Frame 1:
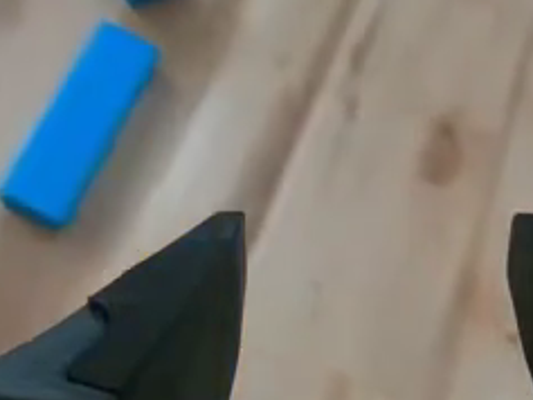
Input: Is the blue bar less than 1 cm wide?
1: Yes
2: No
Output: 2
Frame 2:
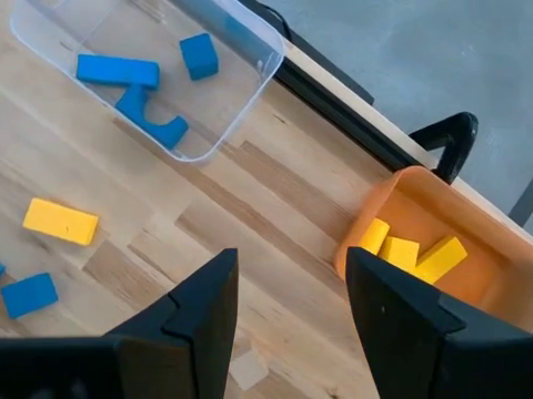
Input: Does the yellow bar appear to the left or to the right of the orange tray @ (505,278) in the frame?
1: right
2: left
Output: 2
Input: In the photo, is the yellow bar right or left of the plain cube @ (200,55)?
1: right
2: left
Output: 2
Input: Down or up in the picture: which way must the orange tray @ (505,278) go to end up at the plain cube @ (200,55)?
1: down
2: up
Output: 2
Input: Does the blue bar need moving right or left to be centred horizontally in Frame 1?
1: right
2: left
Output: 1
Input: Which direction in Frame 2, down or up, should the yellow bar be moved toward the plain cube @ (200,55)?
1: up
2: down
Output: 1
